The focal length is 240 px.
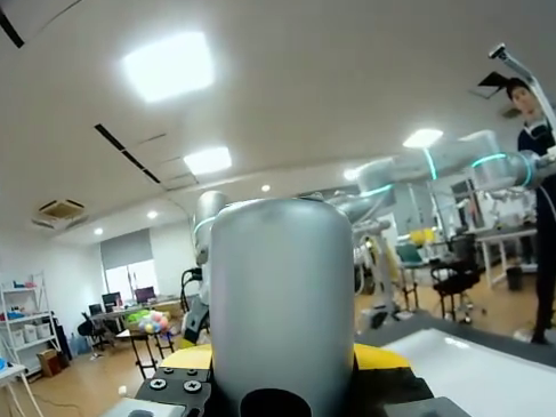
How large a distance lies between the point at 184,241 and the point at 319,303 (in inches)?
201.37

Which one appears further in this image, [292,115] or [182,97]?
[292,115]

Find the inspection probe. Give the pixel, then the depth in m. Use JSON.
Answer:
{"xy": [281, 280], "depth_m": 0.069}

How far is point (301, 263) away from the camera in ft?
0.23

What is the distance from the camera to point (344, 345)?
69 millimetres

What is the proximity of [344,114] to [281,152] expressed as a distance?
3.705 feet

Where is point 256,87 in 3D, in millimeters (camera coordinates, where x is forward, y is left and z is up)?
(2085, 211, 1154)

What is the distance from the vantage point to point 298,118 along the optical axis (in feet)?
9.10

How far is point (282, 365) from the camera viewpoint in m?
0.06

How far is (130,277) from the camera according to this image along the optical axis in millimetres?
4331

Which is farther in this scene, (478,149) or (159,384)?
(478,149)

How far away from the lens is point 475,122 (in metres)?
3.17

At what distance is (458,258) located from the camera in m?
1.79

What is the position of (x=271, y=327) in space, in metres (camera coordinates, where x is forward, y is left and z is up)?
(0.066, 0.002, -0.035)

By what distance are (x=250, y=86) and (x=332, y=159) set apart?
245.9cm

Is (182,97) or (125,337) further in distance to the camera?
(182,97)

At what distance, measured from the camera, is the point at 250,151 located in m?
3.34

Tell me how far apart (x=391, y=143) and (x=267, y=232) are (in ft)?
14.47
